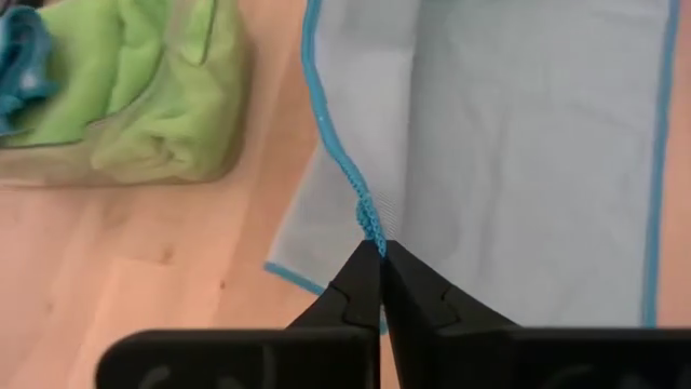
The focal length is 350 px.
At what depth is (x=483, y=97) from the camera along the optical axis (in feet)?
0.822

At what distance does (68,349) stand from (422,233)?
26.1 centimetres

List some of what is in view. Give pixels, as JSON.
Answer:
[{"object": "clear bin", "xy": [231, 139]}]

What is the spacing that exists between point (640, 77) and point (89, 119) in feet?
1.252

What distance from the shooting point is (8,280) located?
0.891ft

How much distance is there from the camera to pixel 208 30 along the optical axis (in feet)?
0.843

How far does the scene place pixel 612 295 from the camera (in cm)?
19.8

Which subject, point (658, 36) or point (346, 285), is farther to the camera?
point (658, 36)

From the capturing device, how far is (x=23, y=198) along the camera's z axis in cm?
29.5

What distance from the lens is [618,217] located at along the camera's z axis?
0.689 feet

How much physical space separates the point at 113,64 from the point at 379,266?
27.6cm

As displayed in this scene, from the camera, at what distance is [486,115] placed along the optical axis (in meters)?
0.246

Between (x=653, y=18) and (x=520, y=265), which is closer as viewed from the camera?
(x=520, y=265)

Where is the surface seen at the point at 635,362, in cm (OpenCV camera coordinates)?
(3.0, 1.7, 3.6)

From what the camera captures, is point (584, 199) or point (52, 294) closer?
point (584, 199)

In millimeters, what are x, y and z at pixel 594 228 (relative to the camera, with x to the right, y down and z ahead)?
(150, 19, 210)

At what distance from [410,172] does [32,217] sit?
31.0 centimetres

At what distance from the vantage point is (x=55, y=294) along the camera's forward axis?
0.854 ft
